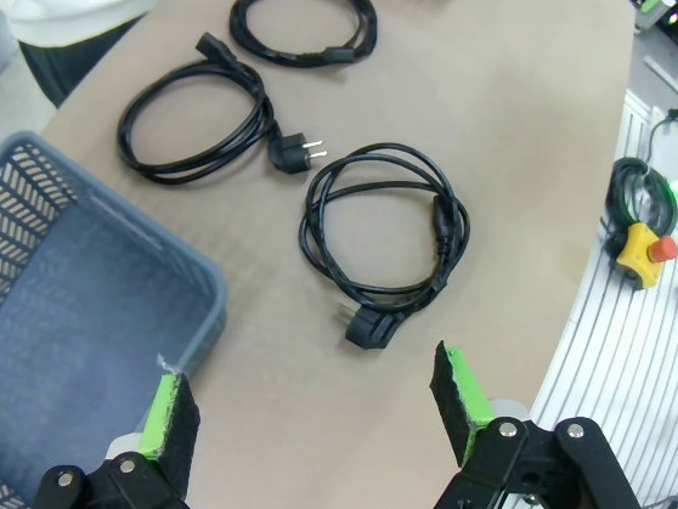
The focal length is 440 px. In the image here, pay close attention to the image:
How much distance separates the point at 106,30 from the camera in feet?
1.421

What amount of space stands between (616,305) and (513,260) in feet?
1.054

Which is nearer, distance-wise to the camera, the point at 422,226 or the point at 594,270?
the point at 422,226

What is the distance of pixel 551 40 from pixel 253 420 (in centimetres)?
61.6

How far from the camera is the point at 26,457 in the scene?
315 millimetres

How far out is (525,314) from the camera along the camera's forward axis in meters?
0.423

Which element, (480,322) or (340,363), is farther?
(480,322)

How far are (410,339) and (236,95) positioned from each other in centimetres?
30.4

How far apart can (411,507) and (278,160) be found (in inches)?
13.68

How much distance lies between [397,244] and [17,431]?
421mm

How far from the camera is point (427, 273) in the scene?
1.371 feet

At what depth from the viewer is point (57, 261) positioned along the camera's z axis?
36.7cm

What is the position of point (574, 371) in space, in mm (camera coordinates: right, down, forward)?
(346, 169, 569)

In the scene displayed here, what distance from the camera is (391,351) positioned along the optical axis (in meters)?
0.395

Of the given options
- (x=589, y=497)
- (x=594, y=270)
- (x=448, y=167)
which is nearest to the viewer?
(x=589, y=497)

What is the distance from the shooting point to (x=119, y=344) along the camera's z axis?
360 mm

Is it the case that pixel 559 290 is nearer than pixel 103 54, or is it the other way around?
pixel 559 290

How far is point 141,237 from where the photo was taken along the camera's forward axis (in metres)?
0.327

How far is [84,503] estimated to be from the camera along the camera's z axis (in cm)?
7.9

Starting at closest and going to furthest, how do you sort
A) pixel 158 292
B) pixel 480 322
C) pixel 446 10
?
pixel 158 292
pixel 480 322
pixel 446 10

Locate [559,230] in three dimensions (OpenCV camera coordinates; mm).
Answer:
(248, -28, 453)

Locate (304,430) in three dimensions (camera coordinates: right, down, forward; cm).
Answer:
(-3.0, 15.5, 36.8)

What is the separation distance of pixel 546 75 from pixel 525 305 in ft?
1.029
